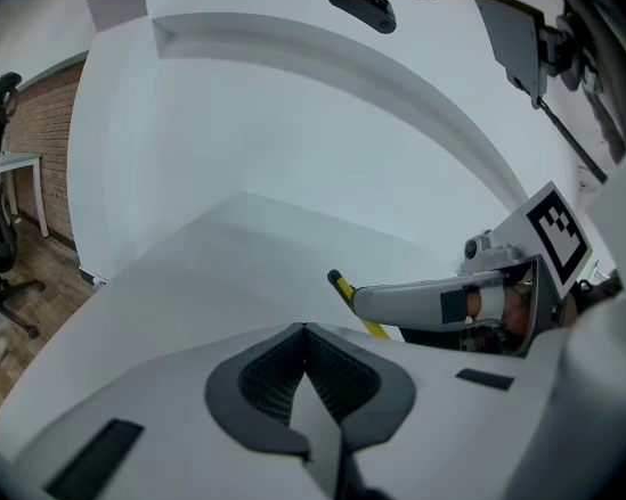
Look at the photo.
Operator: Point (x=399, y=216) — depth? Answer in cm.
Robot: roughly 87.5 centimetres
Operator: Point (x=200, y=132) — depth? Answer in cm.
Robot: roughly 56.9 centimetres
Operator: Point (x=421, y=121) — depth? Answer in cm.
Robot: roughly 64.6 centimetres
Operator: Point (x=220, y=163) — depth? Answer in cm.
Robot: roughly 64.7 centimetres
